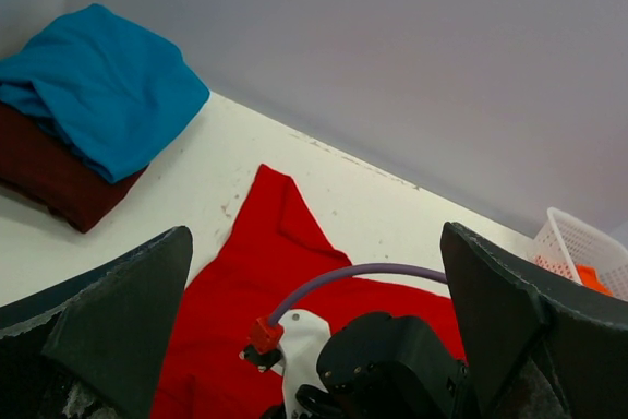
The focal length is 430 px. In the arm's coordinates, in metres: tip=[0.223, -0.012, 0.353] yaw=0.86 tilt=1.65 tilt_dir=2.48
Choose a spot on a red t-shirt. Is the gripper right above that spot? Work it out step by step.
Red t-shirt: at (276, 249)
Spot straight below the gripper: below the image
Offset right in the image ≈ 0.113 m
Offset up in the image ≈ 0.249 m
Image right, in the arm's axes = (cos(yaw), sin(yaw)) = (cos(0.86), sin(0.86)) = (0.652, 0.758)
Image up, in the arm's axes = (-sin(yaw), cos(yaw)) = (-0.758, 0.652)
Move = offset right × image right + offset up × image up = 0.113 × (0.652, 0.758) + 0.249 × (-0.758, 0.652) = (-0.115, 0.248) m
Goal = tip + move = (0.223, -0.012) + (-0.115, 0.248) = (0.108, 0.236) m
Distance to move = √((-0.115)² + 0.248²) = 0.273 m
Lined up (within 0.02 m)? 0.273 ≥ 0.02, so no
